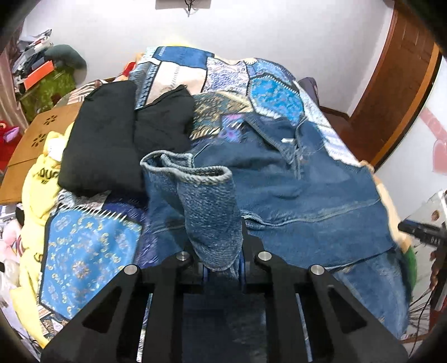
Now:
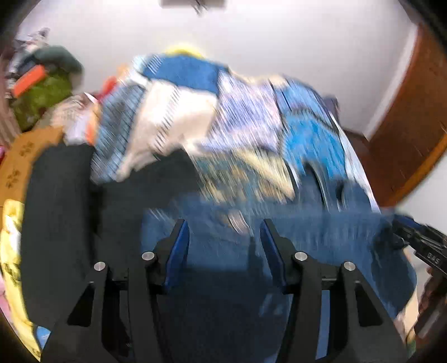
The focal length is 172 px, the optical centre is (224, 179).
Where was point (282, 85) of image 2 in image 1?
[252, 62]
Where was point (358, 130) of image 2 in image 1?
[341, 109]
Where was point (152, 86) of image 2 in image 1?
[160, 64]
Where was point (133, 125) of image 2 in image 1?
[151, 85]
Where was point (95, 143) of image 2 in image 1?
hidden
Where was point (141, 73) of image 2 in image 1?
[153, 57]
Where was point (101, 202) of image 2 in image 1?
[138, 112]
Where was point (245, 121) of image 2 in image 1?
[224, 83]
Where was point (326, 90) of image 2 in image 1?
[305, 74]
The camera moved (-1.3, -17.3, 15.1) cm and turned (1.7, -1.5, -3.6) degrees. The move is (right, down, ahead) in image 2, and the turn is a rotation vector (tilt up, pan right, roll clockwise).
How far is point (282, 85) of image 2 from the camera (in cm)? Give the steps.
Same point in image 1: (252, 62)
Lens distortion: too large to triangulate
Estimated depth ≈ 43.7 cm
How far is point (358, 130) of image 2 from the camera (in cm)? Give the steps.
Same point in image 1: (341, 109)
Lens distortion: too large to triangulate
Estimated depth ≈ 148.7 cm
